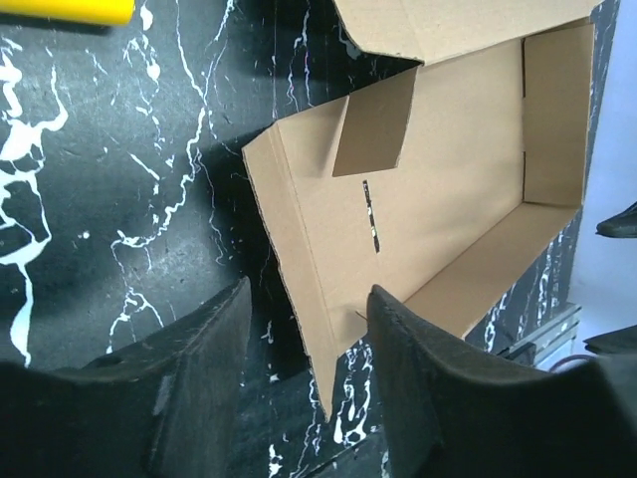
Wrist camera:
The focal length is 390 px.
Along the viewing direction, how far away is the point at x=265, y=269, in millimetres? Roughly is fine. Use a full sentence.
The range from the camera to the point at x=265, y=269 is 242 mm.
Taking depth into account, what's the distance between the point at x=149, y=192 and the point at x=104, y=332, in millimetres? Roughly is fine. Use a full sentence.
Measured point to point, the point at x=149, y=192 and the point at x=104, y=332 are 71 mm apart.
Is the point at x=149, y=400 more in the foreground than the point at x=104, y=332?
yep
